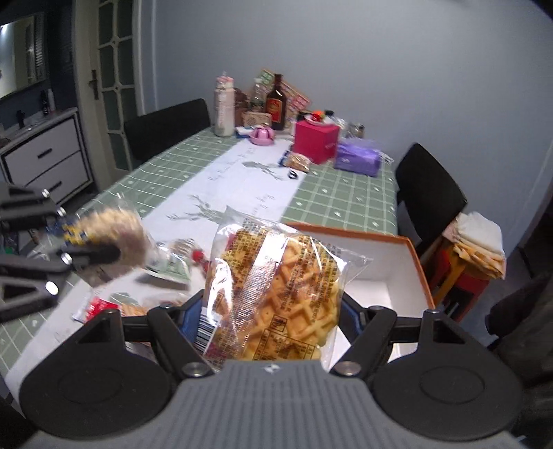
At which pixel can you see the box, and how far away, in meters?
[415, 263], 0.357 meters

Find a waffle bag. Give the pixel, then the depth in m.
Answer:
(277, 294), 0.123 m

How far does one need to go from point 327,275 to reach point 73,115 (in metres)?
2.238

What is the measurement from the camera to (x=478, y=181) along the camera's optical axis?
2.906 ft

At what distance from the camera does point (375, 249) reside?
411 mm

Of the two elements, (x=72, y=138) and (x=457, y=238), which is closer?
(x=457, y=238)

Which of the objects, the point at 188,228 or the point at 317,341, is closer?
the point at 317,341

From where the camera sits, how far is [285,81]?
3.176ft

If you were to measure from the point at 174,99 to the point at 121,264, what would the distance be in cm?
131.4

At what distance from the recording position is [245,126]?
1.047 metres

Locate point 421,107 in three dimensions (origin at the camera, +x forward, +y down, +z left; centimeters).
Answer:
(82.5, -50.1, -59.4)

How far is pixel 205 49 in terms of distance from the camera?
3.178ft

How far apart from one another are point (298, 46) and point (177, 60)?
63.2 centimetres

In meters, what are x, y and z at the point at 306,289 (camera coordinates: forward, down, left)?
(0.124, 0.028, -0.017)

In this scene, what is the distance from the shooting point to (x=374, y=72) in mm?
816

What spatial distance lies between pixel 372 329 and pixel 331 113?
102.6 cm

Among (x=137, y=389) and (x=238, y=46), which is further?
(x=238, y=46)

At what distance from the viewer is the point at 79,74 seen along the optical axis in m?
1.232

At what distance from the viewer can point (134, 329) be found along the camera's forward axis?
76 millimetres
